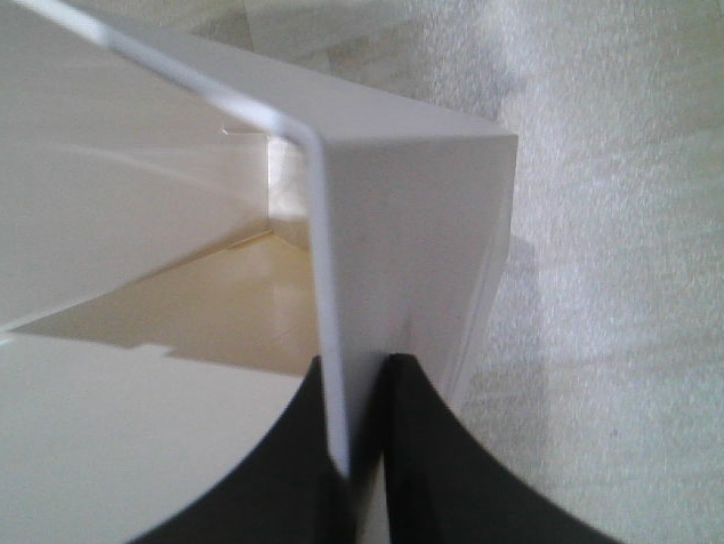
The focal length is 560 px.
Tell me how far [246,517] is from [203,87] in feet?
0.187

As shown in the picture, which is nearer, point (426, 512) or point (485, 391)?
point (426, 512)

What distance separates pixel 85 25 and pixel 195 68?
1.9 cm

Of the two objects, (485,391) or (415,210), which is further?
(485,391)

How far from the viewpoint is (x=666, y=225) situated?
64.1 cm

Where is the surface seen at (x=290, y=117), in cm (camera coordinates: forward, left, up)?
(7.5, 0.9, 2.1)

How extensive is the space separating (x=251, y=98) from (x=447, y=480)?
5.7 cm

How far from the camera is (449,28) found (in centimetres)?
65.9

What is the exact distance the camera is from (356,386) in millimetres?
102

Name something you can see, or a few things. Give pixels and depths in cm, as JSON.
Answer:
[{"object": "white plastic faceted trash bin", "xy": [418, 216], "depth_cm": 11.5}]

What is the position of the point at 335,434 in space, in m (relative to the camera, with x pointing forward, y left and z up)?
(0.085, 0.004, -0.024)

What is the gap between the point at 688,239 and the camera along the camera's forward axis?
2.097ft

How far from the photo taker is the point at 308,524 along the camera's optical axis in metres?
0.064

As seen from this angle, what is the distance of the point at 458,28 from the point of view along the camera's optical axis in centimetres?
65.6

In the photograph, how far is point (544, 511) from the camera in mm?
66

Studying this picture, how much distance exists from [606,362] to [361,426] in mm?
631

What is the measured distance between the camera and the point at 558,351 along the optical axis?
2.218 feet

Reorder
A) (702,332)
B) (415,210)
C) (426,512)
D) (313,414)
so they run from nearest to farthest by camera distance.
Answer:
(426,512) → (313,414) → (415,210) → (702,332)
